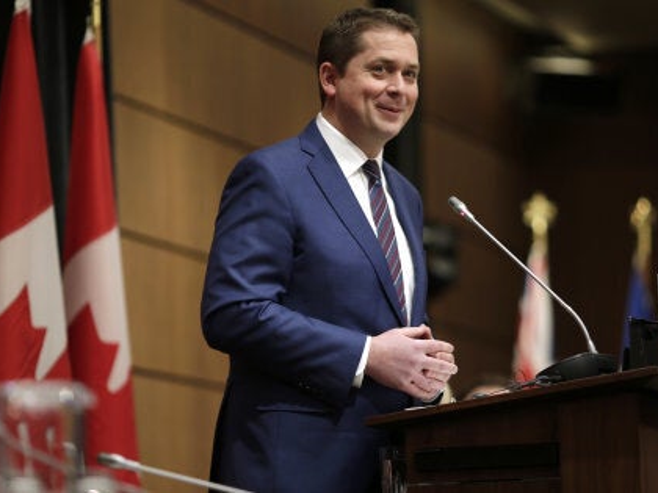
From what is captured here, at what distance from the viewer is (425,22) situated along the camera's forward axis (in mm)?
18543

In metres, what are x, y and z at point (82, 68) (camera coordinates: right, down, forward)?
(-0.72, -0.52, 9.67)

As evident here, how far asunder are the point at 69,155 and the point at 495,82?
10.5m

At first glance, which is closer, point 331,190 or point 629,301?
point 331,190

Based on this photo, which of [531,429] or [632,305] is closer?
[531,429]

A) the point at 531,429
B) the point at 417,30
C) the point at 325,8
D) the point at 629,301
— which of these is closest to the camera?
the point at 531,429

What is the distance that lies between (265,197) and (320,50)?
636 millimetres

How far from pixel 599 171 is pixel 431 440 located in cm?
1483

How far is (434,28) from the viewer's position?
18.7 m

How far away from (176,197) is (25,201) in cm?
401

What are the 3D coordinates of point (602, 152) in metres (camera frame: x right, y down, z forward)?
(1.71, -0.59, 20.88)

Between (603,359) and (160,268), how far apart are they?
6852mm

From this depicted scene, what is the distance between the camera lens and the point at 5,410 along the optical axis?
3799 millimetres

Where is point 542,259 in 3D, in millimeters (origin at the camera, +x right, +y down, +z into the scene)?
(1246, 73, 19406)

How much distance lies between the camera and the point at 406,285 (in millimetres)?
6748

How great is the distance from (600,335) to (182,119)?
7.51 meters

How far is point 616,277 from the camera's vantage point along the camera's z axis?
20.5 meters

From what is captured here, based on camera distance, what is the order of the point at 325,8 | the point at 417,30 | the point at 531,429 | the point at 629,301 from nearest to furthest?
1. the point at 531,429
2. the point at 417,30
3. the point at 325,8
4. the point at 629,301

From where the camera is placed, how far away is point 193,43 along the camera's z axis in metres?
13.4

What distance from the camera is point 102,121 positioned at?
9.74 metres

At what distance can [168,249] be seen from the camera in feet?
42.3

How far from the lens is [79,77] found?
973 cm

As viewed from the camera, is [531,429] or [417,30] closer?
[531,429]
